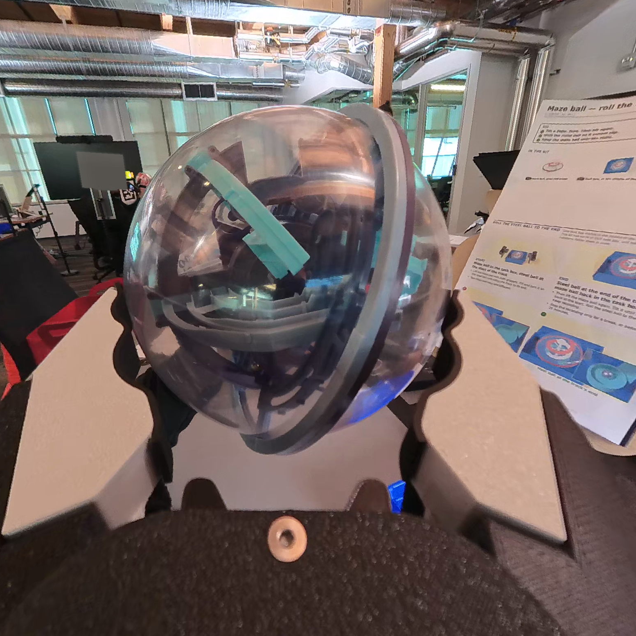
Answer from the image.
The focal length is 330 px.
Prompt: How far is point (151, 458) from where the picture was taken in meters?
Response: roughly 0.07 m

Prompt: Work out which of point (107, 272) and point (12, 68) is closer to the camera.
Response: point (107, 272)

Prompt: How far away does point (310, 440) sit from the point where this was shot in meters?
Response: roughly 0.12 m

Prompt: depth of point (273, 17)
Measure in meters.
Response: roughly 3.14 m

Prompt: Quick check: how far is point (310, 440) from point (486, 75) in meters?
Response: roughly 5.79 m

